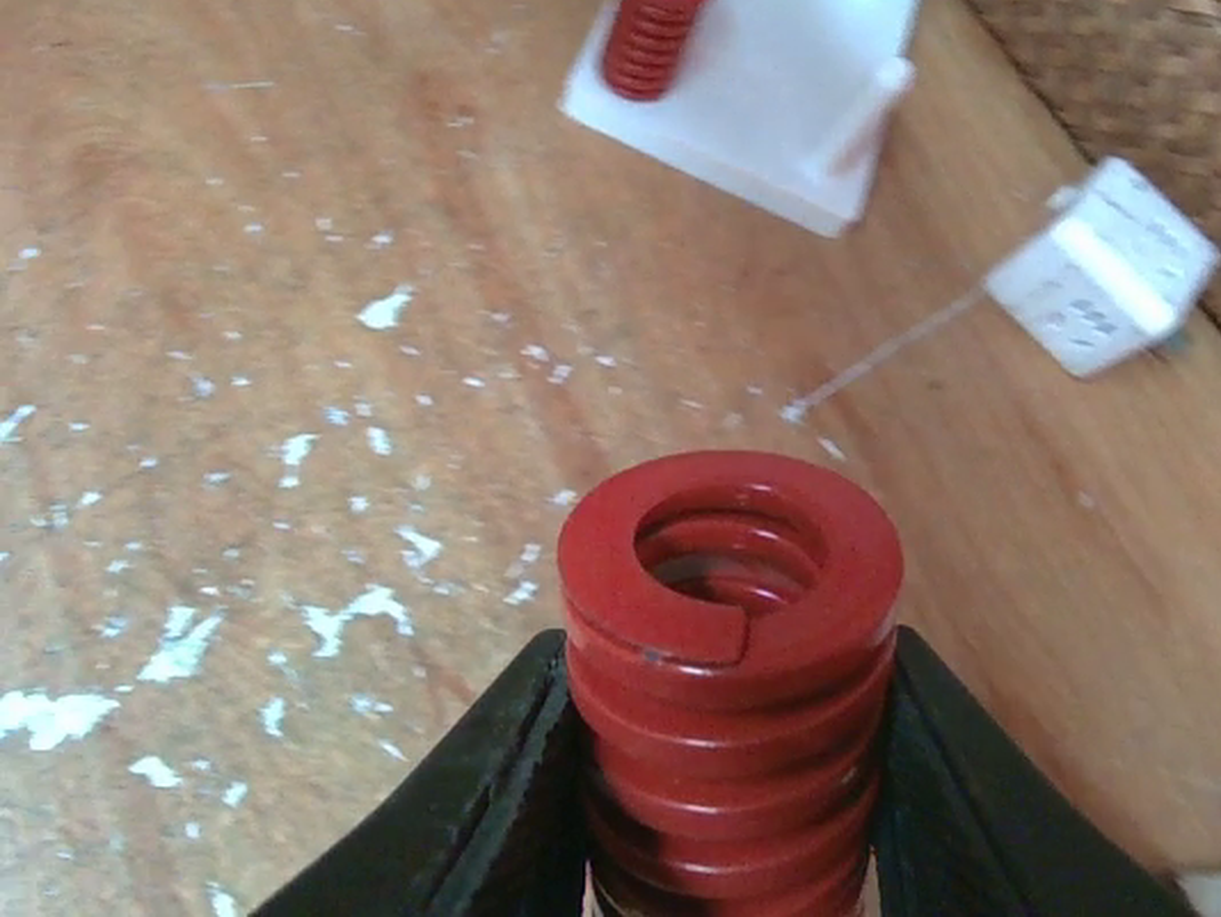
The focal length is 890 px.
The large spring near (728, 678) and the white cube adapter: which of them is farther from the lens?
Options: the white cube adapter | the large spring
Answer: the white cube adapter
please estimate depth for the smaller red spring near (652, 24)
Options: 56.5 centimetres | 29.2 centimetres
Answer: 29.2 centimetres
How wide do my fingers need to spread to hold the white cube adapter?
Options: 19.5 centimetres | 4.4 centimetres | 7.2 centimetres | 11.9 centimetres
Answer: 7.2 centimetres
Length of the straight line joining the white fixture near (755, 37) and the wicker basket near (1167, 94)?
Options: 9.9 centimetres | 17.5 centimetres
Answer: 17.5 centimetres
The white cube adapter near (1114, 266) and the smaller red spring near (652, 24): distance?
Options: 27.8 centimetres | 18.5 centimetres | 41.8 centimetres
Answer: 18.5 centimetres
